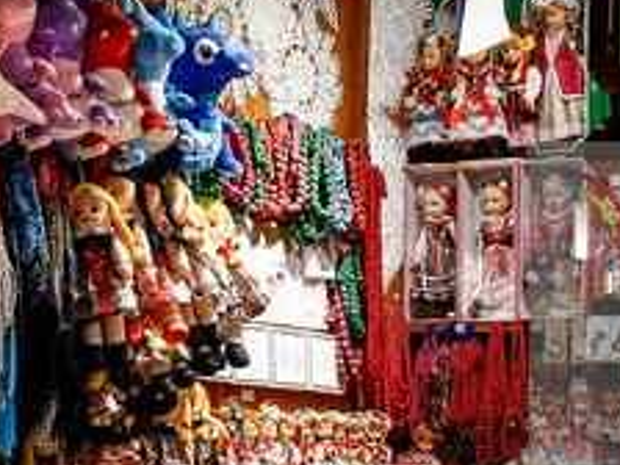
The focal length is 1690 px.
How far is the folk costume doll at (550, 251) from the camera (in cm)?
378.1
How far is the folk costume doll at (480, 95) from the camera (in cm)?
629.3
